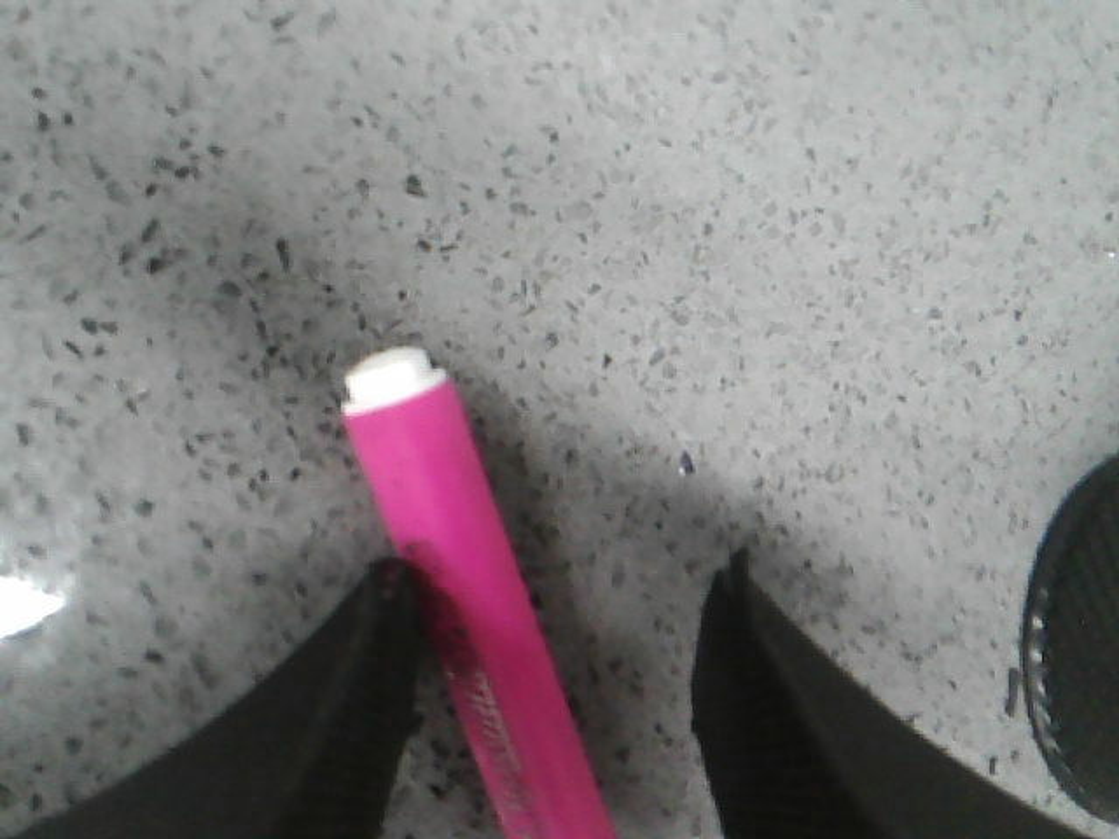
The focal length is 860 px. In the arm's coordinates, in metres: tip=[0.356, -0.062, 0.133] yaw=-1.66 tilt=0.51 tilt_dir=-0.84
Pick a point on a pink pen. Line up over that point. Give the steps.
Pink pen: pixel (464, 560)
Spot straight below the gripper: (538, 616)
Gap right in the image ≈ -0.012 m
Gap up in the image ≈ 0.009 m
Image right, in the arm's axes = (cos(yaw), sin(yaw)) = (cos(-1.66), sin(-1.66)) = (-0.089, -0.996)
Image up, in the arm's axes = (-sin(yaw), cos(yaw)) = (0.996, -0.089)
Move = gap right × image right + gap up × image up = -0.012 × (-0.089, -0.996) + 0.009 × (0.996, -0.089) = (0.010, 0.011) m
Goal = tip + move = (0.356, -0.062) + (0.010, 0.011) = (0.366, -0.051) m
Distance to move = √(0.010² + 0.011²) = 0.015 m
Lined up already (within 0.02 m)? 0.015 < 0.02, so yes
